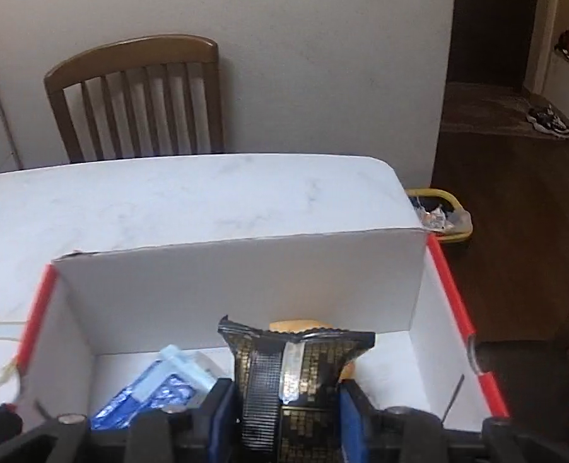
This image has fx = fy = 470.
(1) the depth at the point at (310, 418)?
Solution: The depth is 0.129 m.
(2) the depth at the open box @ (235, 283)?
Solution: The depth is 0.336 m.
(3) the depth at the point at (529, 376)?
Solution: The depth is 0.677 m.
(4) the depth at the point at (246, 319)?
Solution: The depth is 0.359 m.
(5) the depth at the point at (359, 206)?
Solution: The depth is 0.529 m.
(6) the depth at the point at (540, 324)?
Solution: The depth is 1.308 m.
